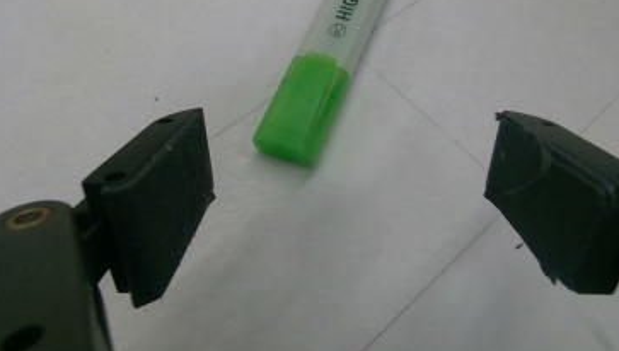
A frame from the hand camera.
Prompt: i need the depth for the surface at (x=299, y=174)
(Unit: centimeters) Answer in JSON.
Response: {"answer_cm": 13.8}

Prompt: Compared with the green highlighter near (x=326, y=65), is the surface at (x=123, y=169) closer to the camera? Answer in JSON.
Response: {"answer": true}

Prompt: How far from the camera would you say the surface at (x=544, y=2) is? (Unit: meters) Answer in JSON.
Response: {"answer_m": 0.167}

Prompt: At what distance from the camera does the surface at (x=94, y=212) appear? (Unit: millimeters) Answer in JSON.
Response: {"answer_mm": 72}

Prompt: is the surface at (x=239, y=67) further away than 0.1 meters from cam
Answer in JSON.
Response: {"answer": true}

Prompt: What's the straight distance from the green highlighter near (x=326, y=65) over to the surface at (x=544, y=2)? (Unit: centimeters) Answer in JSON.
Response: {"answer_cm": 11.5}

